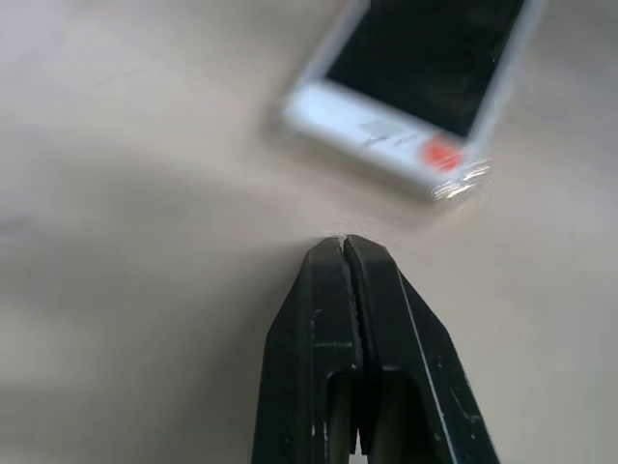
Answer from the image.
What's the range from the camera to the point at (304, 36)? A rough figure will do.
5 inches
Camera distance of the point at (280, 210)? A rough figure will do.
4 inches
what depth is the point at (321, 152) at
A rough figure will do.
4 inches
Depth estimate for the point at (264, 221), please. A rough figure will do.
4 inches
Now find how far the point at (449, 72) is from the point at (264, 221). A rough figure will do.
3 inches
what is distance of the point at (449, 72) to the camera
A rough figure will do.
4 inches
